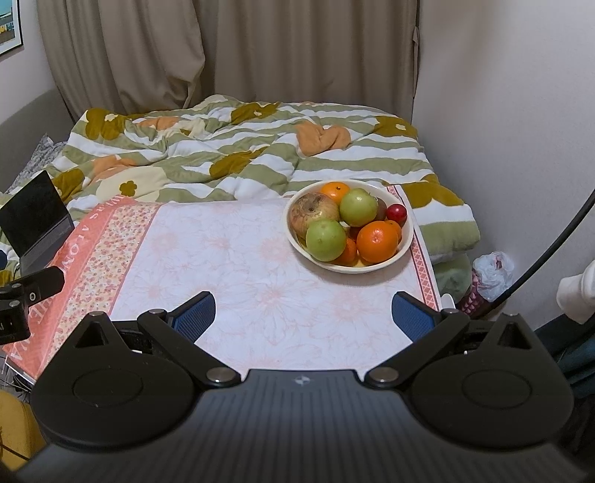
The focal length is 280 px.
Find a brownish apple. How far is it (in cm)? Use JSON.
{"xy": [314, 213], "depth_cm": 38.0}
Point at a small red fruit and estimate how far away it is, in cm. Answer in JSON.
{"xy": [396, 213], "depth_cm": 41.0}
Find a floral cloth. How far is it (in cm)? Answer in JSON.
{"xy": [223, 252], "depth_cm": 41.3}
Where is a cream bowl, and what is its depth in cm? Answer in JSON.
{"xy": [404, 250], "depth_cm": 36.7}
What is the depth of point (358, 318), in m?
0.334
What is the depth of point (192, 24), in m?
0.990
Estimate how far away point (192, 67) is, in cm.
113.6
